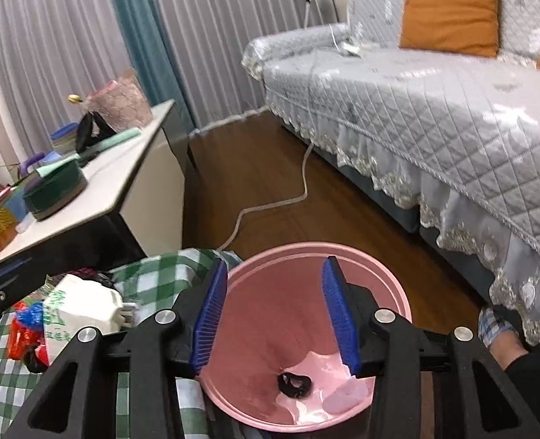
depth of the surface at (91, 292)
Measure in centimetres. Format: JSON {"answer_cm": 26.1}
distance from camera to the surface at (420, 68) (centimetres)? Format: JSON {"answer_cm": 53.8}
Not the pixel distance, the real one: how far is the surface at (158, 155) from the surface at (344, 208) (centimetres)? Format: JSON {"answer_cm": 58.5}
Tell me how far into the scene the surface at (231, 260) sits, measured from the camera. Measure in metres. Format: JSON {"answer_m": 0.494}
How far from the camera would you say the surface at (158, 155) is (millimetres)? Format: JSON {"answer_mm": 670}
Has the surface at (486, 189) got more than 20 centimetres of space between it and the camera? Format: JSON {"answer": true}
